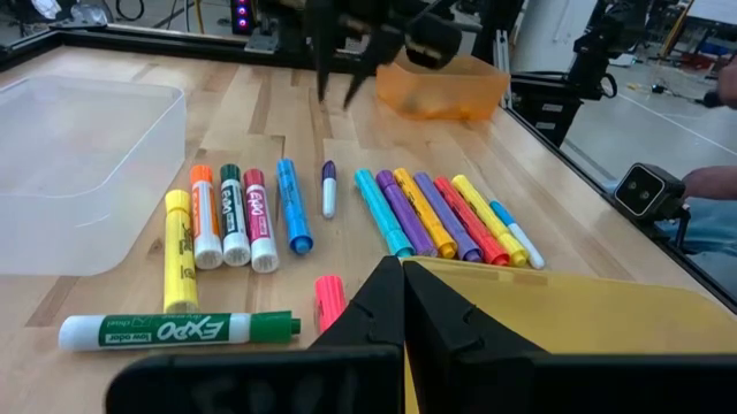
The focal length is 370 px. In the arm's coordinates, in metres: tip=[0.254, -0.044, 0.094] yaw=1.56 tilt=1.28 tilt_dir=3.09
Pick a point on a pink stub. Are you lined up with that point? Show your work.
Pink stub: pixel (331, 301)
Going straight down, the gripper lands: below the picture
Offset right in the picture ≈ -0.021 m
Offset up in the picture ≈ 0.077 m
Picture right, in the arm's axes = (cos(yaw), sin(yaw)) = (cos(1.56), sin(1.56)) = (0.011, 1.000)
Picture up, in the arm's axes = (-sin(yaw), cos(yaw)) = (-1.000, 0.011)
Move = offset right · picture right + offset up · picture up = -0.021 · (0.011, 1.000) + 0.077 · (-1.000, 0.011) = (-0.077, -0.020) m
New position = tip + move = (0.254, -0.044) + (-0.077, -0.020) = (0.177, -0.064) m
Length of the move = √((-0.077)² + (-0.020)²) = 0.080 m
Lined up (within 0.02 m)? 0.080 ≥ 0.02, so no
